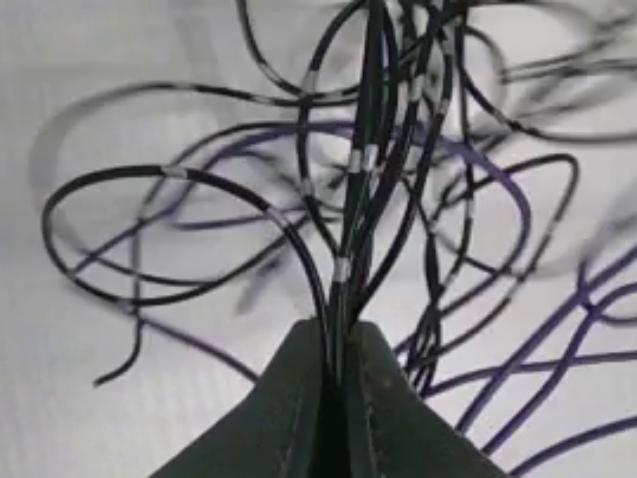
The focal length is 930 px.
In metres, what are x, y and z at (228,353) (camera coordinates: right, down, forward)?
(-0.026, 0.031, 0.245)

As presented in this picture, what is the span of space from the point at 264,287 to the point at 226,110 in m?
0.047

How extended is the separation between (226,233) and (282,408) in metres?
0.139

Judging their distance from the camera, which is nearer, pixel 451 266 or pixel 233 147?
pixel 233 147

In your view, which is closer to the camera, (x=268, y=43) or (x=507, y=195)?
(x=268, y=43)

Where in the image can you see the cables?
(377,105)

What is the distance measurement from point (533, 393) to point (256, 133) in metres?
0.113

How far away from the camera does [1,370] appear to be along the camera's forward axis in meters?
0.229

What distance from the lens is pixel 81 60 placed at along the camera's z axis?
0.223 metres

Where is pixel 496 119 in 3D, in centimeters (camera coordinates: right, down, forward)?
(4.7, -3.2, 25.5)

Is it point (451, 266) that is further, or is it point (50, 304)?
point (451, 266)

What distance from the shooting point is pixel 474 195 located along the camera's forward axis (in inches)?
10.07

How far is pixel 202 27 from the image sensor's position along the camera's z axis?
0.230 metres

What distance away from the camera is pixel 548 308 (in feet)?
0.881

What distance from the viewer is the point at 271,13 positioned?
0.234m

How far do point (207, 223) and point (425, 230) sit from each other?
59mm

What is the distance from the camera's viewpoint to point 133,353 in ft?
0.780

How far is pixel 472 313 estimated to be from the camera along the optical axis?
26.1cm
